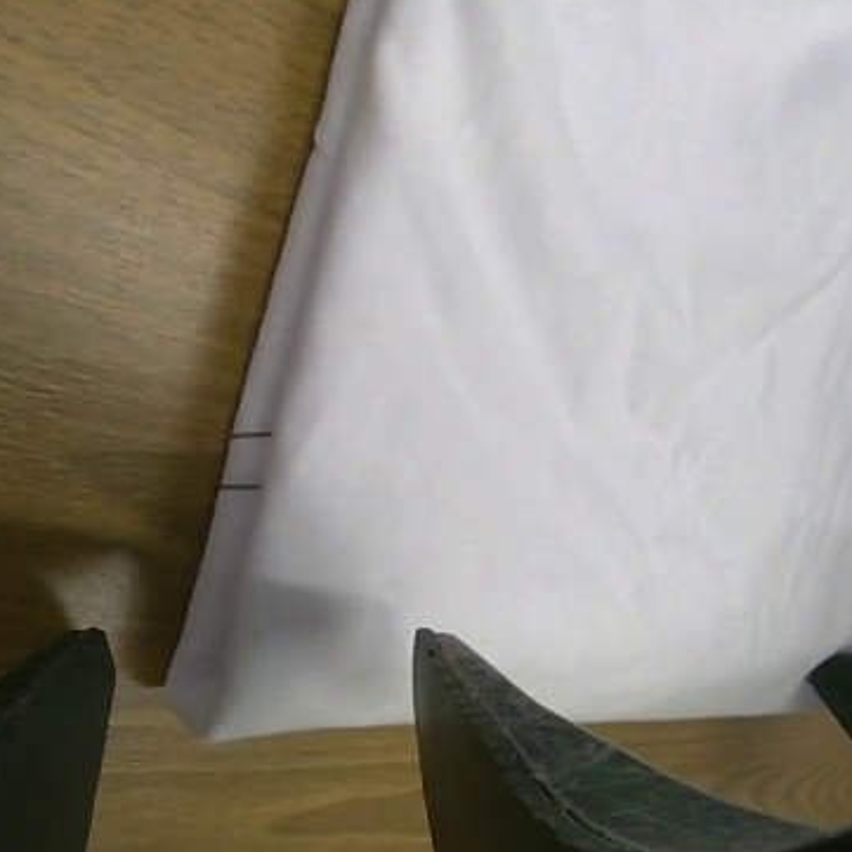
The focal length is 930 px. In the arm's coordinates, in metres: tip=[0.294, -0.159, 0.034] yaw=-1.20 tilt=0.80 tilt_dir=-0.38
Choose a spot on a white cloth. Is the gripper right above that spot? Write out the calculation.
White cloth: pixel (664, 258)
Where the gripper would land: (206, 613)
Gap right in the picture ~ 0.110 m
Gap up in the picture ~ 0.057 m
Picture right, in the arm's axes = (cos(yaw), sin(yaw)) = (cos(-1.20), sin(-1.20)) = (0.362, -0.932)
Picture up, in the arm's axes = (-sin(yaw), cos(yaw)) = (0.932, 0.362)
Move = gap right * picture right + gap up * picture up = 0.110 * (0.362, -0.932) + 0.057 * (0.932, 0.362) = (0.093, -0.082) m
Target = tip + move = (0.294, -0.159) + (0.093, -0.082) = (0.387, -0.241) m
Length of the move = sqrt(0.093**2 + (-0.082)**2) = 0.124 m
Lined up (within 0.02 m)? 0.124 >= 0.02, so no
